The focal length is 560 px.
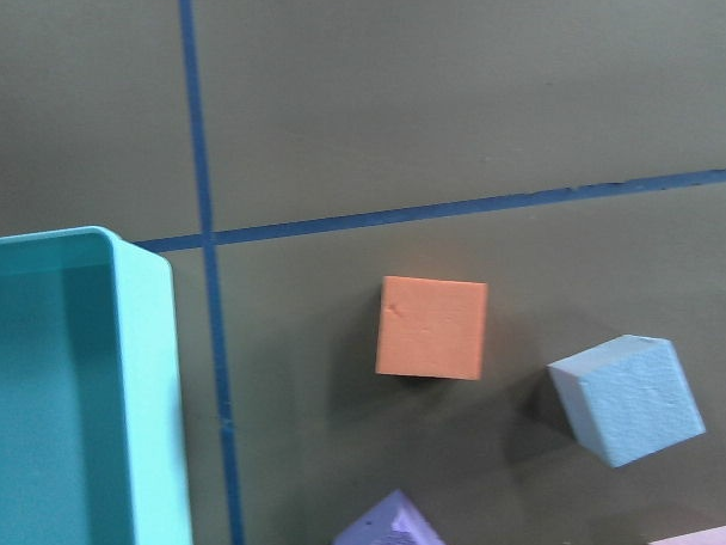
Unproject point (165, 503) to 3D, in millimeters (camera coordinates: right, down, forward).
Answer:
(-126, 147, 351)

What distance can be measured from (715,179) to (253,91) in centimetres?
34.1

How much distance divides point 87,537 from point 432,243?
32.9 cm

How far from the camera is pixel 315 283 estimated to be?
0.404 metres

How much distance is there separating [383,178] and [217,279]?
0.141 metres

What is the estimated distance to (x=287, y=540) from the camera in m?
0.398

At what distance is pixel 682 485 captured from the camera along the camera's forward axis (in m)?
0.393

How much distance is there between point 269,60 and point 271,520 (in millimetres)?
335

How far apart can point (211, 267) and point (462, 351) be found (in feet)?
0.627

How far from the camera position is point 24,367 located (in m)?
0.405

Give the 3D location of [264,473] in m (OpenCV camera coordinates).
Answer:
(-0.071, 0.146, 0.400)

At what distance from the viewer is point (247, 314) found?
404 millimetres

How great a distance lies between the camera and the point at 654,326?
1.302 ft

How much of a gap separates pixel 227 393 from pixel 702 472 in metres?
0.345

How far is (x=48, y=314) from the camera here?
15.99 inches

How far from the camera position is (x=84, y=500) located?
401 mm

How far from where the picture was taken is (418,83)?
407mm

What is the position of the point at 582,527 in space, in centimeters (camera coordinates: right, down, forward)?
(15.6, 18.2, 39.4)
